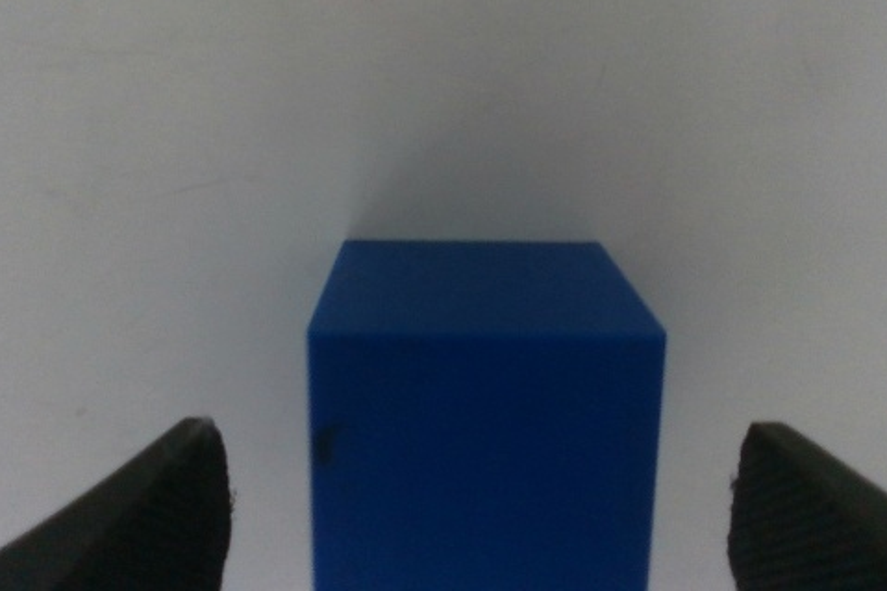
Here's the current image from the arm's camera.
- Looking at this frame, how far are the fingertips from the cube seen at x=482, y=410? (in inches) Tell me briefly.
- The separation between the fingertips and the cube seen at x=482, y=410 measures 0.5 inches.
